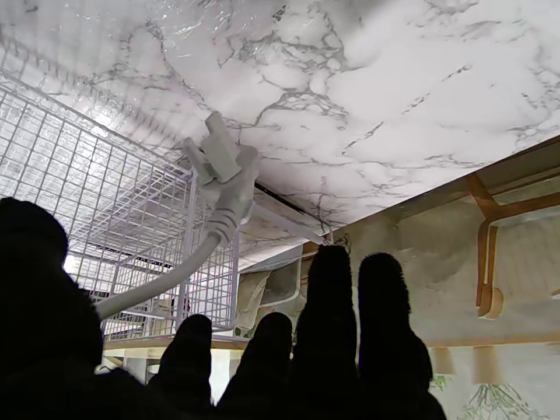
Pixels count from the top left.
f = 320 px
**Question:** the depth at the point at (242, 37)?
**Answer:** Roughly 21.2 cm

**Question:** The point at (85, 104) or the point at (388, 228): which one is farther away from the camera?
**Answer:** The point at (388, 228)

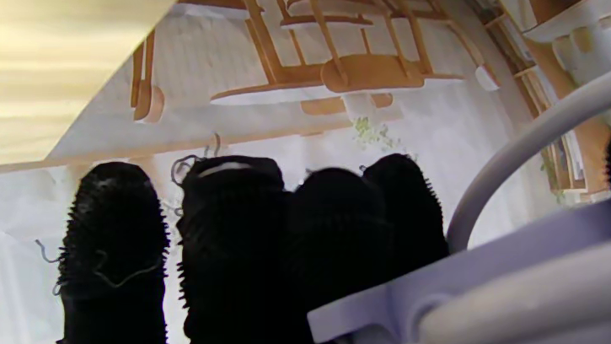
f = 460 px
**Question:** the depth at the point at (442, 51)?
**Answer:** Roughly 75.9 cm

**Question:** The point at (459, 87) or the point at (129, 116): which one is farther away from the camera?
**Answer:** The point at (459, 87)

